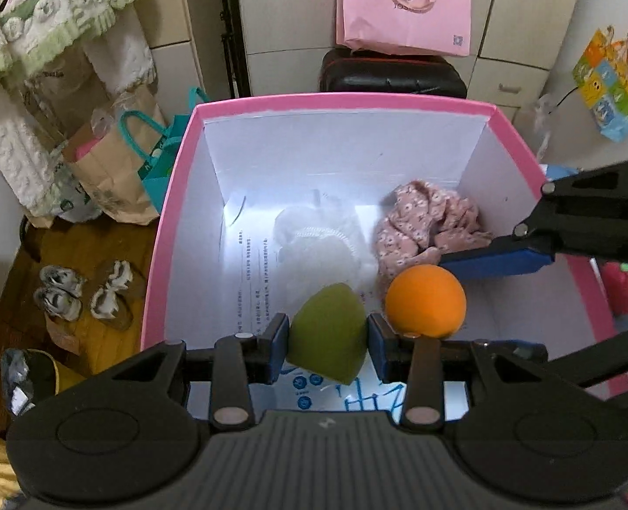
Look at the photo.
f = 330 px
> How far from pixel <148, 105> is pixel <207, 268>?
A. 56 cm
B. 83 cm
B
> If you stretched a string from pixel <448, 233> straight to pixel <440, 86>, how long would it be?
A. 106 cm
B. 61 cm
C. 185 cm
B
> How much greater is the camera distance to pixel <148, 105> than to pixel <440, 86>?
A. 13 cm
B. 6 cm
A
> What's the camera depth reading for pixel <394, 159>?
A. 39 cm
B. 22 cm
B
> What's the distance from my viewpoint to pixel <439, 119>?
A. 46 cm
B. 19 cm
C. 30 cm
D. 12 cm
B
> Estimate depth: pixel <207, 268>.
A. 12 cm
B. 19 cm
B
